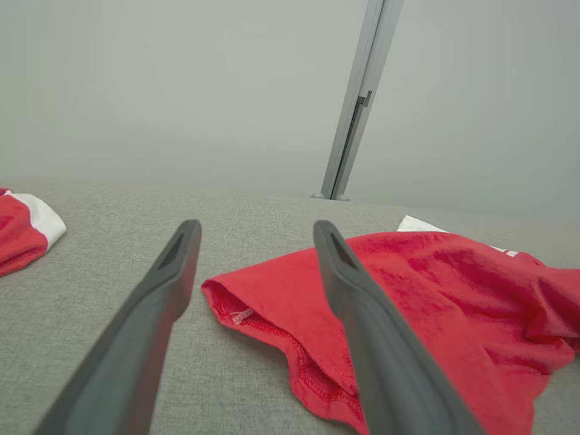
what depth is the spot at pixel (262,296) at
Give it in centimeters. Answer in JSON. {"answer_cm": 23.1}
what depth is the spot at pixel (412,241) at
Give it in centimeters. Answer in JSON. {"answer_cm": 29.2}
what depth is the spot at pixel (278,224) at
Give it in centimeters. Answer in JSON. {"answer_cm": 36.3}
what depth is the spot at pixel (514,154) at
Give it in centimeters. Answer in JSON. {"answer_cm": 78.4}
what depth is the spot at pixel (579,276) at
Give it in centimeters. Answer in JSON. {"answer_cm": 26.8}
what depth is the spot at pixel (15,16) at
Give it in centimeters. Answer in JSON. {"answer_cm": 50.1}
